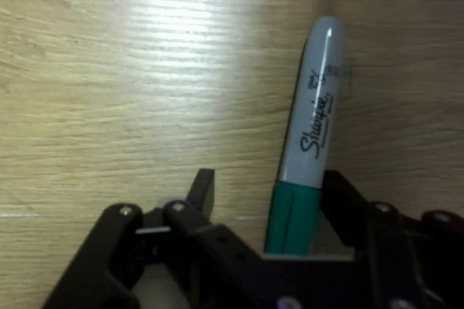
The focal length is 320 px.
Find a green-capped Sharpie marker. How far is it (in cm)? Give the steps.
Pixel: (306, 136)
Endpoints: (285, 133), (328, 140)
Span in the image = √((328 − 285)² + (140 − 133)²) = 44 px
Physical span ≈ 2.2 cm
Depth = focal length × physical span / span in the image = 320 × 2.2 / 44 = 16.0 cm
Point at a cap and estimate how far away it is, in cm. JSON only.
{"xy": [295, 217], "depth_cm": 16.8}
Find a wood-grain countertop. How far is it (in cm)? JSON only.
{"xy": [51, 116], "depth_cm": 17.1}
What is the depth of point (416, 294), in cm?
7.3
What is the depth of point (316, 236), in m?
0.18
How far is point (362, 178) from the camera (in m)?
0.19
